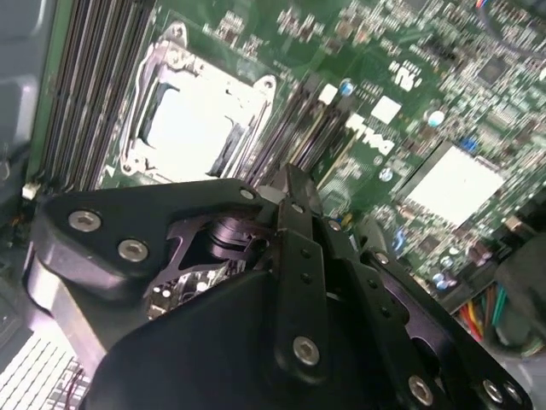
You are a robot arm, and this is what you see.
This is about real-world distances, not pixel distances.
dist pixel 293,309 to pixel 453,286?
0.221 m
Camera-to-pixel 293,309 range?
0.074 m
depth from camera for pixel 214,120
0.199 m
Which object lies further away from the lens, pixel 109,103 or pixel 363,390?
pixel 109,103
